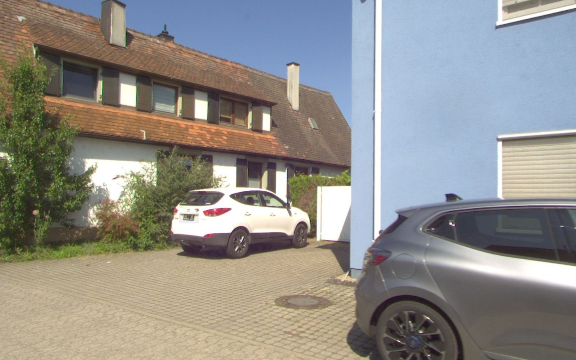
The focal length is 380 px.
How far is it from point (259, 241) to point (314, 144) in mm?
9869

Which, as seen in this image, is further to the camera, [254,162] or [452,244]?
[254,162]

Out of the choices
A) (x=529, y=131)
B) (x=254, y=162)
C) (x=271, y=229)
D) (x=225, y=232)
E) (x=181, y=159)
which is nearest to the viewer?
(x=529, y=131)

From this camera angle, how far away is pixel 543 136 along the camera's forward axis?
507cm

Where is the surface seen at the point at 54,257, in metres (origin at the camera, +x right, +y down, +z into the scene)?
(-5.40, 1.73, 8.68)

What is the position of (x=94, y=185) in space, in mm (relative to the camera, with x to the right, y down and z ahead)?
(-5294, 149, 10329)

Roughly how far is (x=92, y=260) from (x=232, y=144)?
7.09m

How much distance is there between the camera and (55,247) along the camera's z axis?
936 centimetres

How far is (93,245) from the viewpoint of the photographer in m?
9.90

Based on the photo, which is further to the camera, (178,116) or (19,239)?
(178,116)

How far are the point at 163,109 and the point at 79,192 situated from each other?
15.6 ft

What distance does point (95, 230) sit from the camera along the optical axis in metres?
10.9

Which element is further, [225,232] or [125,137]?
[125,137]

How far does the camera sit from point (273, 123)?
1756 centimetres

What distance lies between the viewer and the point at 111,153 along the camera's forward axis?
11377mm

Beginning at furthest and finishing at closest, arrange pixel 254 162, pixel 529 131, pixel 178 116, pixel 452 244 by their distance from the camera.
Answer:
pixel 254 162
pixel 178 116
pixel 529 131
pixel 452 244

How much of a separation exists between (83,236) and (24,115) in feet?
11.9

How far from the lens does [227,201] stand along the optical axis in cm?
898

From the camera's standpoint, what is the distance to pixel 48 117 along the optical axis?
9415 mm

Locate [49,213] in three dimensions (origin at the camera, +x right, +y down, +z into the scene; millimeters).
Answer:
(-6366, 864, 10048)

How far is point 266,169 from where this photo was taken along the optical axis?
15.7m

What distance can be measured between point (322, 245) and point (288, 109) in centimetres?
916

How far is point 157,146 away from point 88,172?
243 cm
